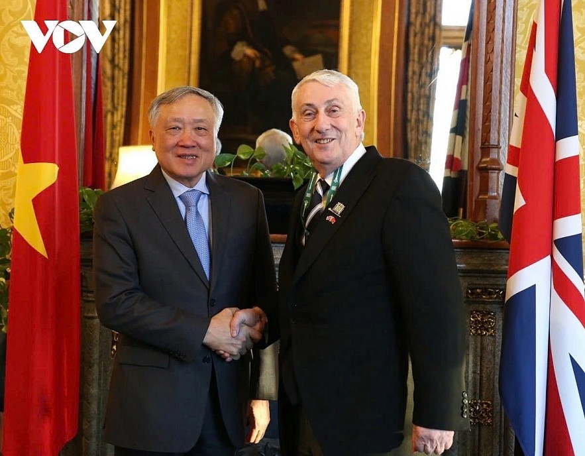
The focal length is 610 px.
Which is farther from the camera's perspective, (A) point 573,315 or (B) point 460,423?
(A) point 573,315

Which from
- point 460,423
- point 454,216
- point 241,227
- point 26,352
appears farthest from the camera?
point 454,216

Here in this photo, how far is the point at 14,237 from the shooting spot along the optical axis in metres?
2.44

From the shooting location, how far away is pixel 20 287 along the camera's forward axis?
2.42 metres

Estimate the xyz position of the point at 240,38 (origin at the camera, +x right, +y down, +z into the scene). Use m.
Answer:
(-0.28, -1.04, 3.33)

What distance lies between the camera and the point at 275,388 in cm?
204

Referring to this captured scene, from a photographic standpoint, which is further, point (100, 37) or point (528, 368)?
point (100, 37)

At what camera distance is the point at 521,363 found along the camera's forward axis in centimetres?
215

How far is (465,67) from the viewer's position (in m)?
3.00

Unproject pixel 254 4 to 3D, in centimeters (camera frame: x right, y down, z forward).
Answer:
(-21, -122, 330)

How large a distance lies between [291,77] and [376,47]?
0.48 meters

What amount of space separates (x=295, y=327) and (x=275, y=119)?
5.73ft

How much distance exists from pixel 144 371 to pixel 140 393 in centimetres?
6

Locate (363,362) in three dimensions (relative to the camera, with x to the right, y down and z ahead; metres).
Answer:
(0.19, 0.37, 1.66)

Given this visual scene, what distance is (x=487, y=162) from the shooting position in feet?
9.48

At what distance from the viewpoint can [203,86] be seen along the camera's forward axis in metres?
3.31

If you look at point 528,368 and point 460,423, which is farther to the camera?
point 528,368

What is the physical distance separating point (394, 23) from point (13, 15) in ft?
6.51

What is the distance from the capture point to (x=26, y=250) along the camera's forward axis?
2.42 metres

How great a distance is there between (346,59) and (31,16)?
1662 millimetres

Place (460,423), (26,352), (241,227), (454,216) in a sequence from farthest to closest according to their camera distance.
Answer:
(454,216), (26,352), (241,227), (460,423)

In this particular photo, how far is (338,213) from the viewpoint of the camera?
5.59 ft

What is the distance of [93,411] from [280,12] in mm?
2256
